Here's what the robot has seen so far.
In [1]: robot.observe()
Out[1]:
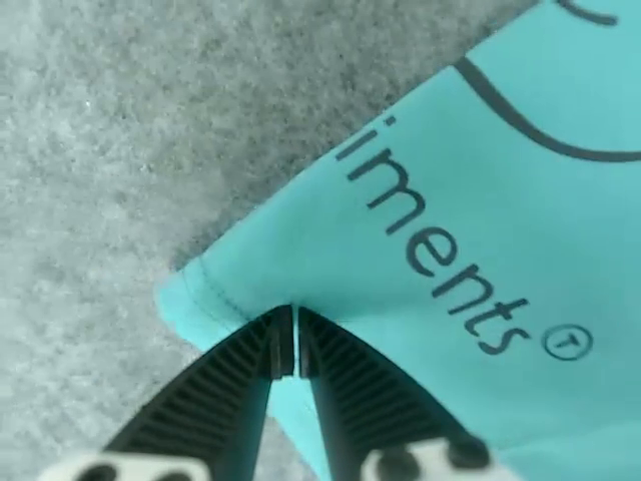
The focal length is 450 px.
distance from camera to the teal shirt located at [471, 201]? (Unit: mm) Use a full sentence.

Looking through the camera, the teal shirt located at [471, 201] is about 121 mm away.

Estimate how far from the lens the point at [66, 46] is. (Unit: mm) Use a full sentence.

The camera is separated from the point at [66, 46] by 128 mm.

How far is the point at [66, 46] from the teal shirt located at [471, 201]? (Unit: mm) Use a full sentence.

In the real scene, the point at [66, 46] and the teal shirt located at [471, 201] are separated by 120 mm, point to point.

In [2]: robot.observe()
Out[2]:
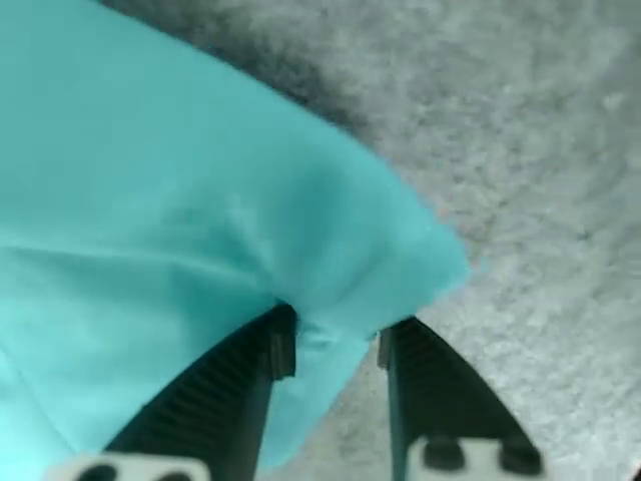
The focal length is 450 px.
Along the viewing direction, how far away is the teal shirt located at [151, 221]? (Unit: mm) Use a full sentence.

Seen from the camera, the teal shirt located at [151, 221] lies at a depth of 101 mm.

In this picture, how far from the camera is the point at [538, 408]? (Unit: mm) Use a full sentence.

The distance between the camera and the point at [538, 408] comes out to 160 mm.

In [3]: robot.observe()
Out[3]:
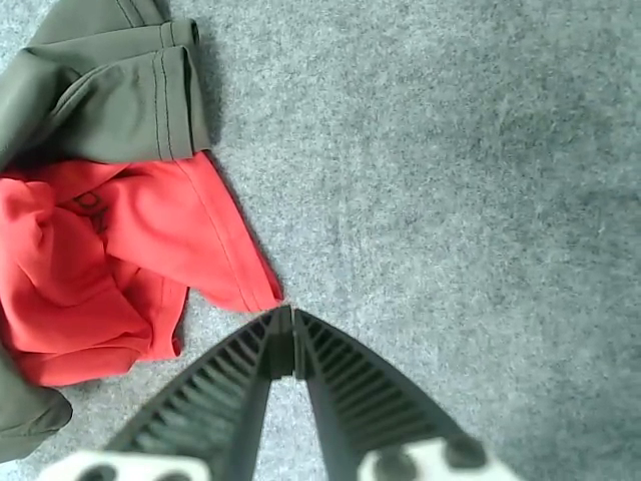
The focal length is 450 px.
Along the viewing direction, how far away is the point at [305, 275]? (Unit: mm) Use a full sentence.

The distance between the lens and the point at [305, 275] is 270 mm.

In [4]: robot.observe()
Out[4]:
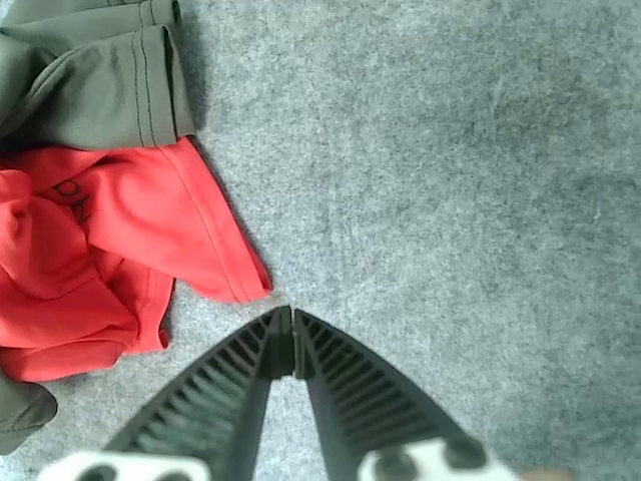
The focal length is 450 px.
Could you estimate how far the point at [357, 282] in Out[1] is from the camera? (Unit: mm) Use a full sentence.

The point at [357, 282] in Out[1] is at a depth of 125 mm.

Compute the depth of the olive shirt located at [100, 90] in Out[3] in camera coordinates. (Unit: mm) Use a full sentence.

The olive shirt located at [100, 90] in Out[3] sits 256 mm from the camera.

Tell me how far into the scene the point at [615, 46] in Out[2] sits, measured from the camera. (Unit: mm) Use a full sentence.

The depth at the point at [615, 46] in Out[2] is 90 mm.

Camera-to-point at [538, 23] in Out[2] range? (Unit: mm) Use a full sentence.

The point at [538, 23] in Out[2] sits 88 mm from the camera.

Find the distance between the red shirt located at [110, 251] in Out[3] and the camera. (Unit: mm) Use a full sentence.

Relative to the camera, the red shirt located at [110, 251] in Out[3] sits at a depth of 266 mm.

